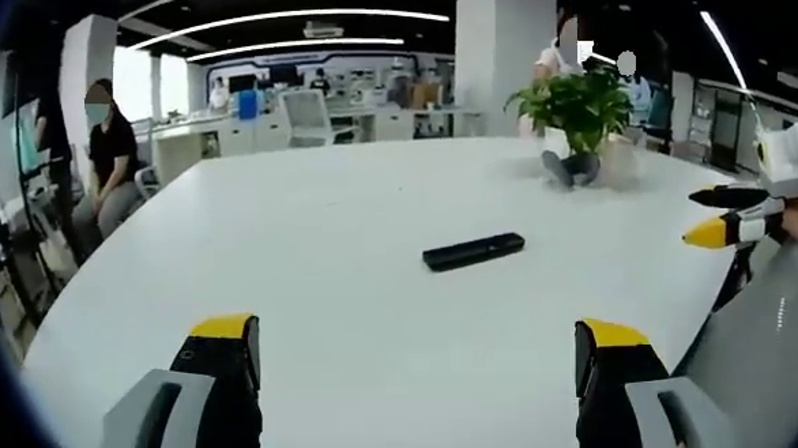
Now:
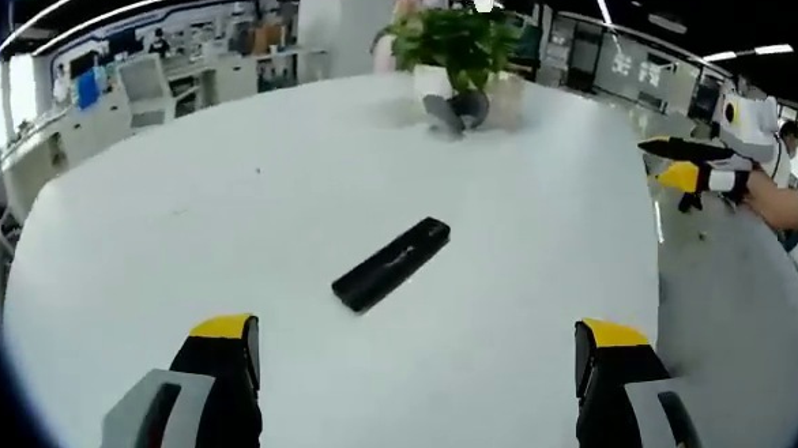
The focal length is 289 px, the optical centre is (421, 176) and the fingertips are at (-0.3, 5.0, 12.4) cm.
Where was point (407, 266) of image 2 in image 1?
[482, 256]
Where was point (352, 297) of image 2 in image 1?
[432, 262]
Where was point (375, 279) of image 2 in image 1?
[453, 257]
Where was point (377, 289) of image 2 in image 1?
[453, 263]
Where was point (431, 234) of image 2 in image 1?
[508, 244]
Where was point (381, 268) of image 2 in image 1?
[461, 253]
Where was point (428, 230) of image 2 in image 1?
[508, 241]
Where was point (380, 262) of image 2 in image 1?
[461, 249]
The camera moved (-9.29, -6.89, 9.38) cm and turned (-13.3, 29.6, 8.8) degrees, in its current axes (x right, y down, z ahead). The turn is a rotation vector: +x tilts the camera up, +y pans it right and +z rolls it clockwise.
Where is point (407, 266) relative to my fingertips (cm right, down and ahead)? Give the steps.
Match in image 1: (482, 256)
Lens distortion: small
Without the rotation = (482, 256) rotated by (13.3, -29.6, -8.8) degrees = (336, 188)
Shift in y = 188 - 266 = -78 px
Pixels from centre = 188 - 176 = 12 px
Depth = (focal length · move down - pixels from centre · move ahead) / shift = (289 · (-6.89) - 12 · 9.38) / (-78) = (-1991.21 - 112.56) / (-78) = -2103.77 / (-78) = 27.0 cm
Right of the camera ≈ -1.4 cm
Down from the camera ≈ 8.6 cm
From the fingertips = (right, down, depth) - fingertips = (-1.4, 8.6, 27.0) - (-0.3, 5.0, 12.4) = (-1.1, 3.6, 14.6) cm
Would the fingertips close on that exact spot? no
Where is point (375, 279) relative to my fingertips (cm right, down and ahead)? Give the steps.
Match in image 1: (453, 257)
Lens distortion: small
Without the rotation = (453, 257) rotated by (13.3, -29.6, -8.8) degrees = (306, 196)
Shift in y = 196 - 279 = -83 px
Pixels from centre = 196 - 176 = 20 px
Depth = (focal length · move down - pixels from centre · move ahead) / shift = (289 · (-6.89) - 20 · 9.38) / (-83) = (-1991.21 - 187.6) / (-83) = -2178.81 / (-83) = 26.3 cm
Right of the camera ≈ -4.5 cm
Down from the camera ≈ 9.9 cm
From the fingertips = (right, down, depth) - fingertips = (-4.5, 9.9, 26.3) - (-0.3, 5.0, 12.4) = (-4.2, 4.9, 13.9) cm
Would the fingertips close on that exact spot? no
